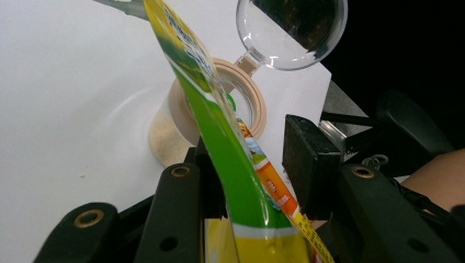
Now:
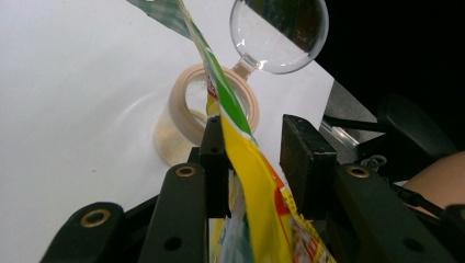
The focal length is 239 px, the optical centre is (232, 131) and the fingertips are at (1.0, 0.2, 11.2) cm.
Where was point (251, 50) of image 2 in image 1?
[258, 45]
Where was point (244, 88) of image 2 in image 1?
[249, 85]
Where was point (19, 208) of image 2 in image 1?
out of view
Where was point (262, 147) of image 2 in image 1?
[263, 147]
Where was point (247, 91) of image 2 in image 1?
[253, 89]
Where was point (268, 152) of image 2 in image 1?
[269, 152]
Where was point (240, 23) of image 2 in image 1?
[247, 13]
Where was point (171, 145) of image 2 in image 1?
[168, 145]
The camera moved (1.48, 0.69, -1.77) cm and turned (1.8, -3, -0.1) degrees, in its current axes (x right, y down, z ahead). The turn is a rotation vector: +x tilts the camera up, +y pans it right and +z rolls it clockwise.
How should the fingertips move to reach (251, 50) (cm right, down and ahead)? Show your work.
Same point in image 1: (258, 45)
Lens distortion: small
Without the rotation = (258, 45) rotated by (-1.8, 3, 0.1) degrees = (271, 53)
Shift in x = 271 − 251 = 20 px
Pixels from centre = 271 − 232 = 39 px
Depth = (focal length × move right − pixels from centre × move ahead) ÷ shift = (239 × 1.48 − 39 × (-1.77)) ÷ 20 = (353.72 − (-69.03)) ÷ 20 = 422.75 ÷ 20 = 21.1 cm
Right of the camera = (x − centre x) × depth ÷ focal length = (251 − 232) × 21.1 ÷ 239 = 1.7 cm
Down from the camera = (y − centre y) × depth ÷ focal length = (50 − 131) × 21.1 ÷ 239 = -7.2 cm
Offset = (right, down, depth) − fingertips = (1.7, -7.2, 21.1) − (1.0, 0.2, 11.2) = (0.7, -7.4, 9.9) cm
Between the fingers? no
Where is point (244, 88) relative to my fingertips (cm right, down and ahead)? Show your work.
Same point in image 1: (249, 85)
Lens distortion: small
Without the rotation = (249, 85) rotated by (-1.8, 3, 0.1) degrees = (262, 93)
Shift in x = 262 − 244 = 18 px
Pixels from centre = 262 − 232 = 30 px
Depth = (focal length × move right − pixels from centre × move ahead) ÷ shift = (239 × 1.48 − 30 × (-1.77)) ÷ 18 = (353.72 − (-53.1)) ÷ 18 = 406.82 ÷ 18 = 22.6 cm
Right of the camera = (x − centre x) × depth ÷ focal length = (244 − 232) × 22.6 ÷ 239 = 1.1 cm
Down from the camera = (y − centre y) × depth ÷ focal length = (88 − 131) × 22.6 ÷ 239 = -4.1 cm
Offset = (right, down, depth) − fingertips = (1.1, -4.1, 22.6) − (1.0, 0.2, 11.2) = (0.1, -4.3, 11.4) cm
Between the fingers? no
